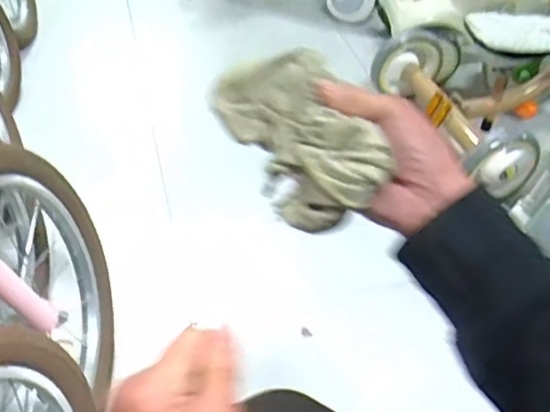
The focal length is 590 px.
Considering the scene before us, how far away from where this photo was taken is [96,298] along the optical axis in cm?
90.2

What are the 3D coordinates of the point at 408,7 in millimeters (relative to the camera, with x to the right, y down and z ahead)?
(351, -524, 1574)

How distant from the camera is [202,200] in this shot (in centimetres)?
116.1

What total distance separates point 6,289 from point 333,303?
0.51 meters

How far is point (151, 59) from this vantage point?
1605 mm

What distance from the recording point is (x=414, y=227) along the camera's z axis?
14.68 inches

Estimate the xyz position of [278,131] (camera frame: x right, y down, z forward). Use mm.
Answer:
(2, -50, 403)

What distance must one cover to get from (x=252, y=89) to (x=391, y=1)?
1350 mm

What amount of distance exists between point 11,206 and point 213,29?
3.447 ft

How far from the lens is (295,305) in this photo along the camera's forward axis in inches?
39.40

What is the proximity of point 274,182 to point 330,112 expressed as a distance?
0.213ft

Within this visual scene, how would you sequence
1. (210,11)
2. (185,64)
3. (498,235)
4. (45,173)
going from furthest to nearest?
1. (210,11)
2. (185,64)
3. (45,173)
4. (498,235)

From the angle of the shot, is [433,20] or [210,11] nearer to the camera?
[433,20]

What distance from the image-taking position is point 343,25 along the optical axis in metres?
1.72

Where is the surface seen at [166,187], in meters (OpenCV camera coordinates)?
(-0.230, -0.039, 1.259)

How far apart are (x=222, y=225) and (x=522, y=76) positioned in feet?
2.72

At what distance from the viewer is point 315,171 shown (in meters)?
0.36

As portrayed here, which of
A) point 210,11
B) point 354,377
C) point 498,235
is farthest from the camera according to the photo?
point 210,11

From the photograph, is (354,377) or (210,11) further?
(210,11)

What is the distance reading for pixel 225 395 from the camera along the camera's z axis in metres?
0.30

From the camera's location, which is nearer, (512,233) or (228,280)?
(512,233)

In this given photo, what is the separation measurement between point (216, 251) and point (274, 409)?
0.66m

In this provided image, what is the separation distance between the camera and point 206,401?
29.3cm
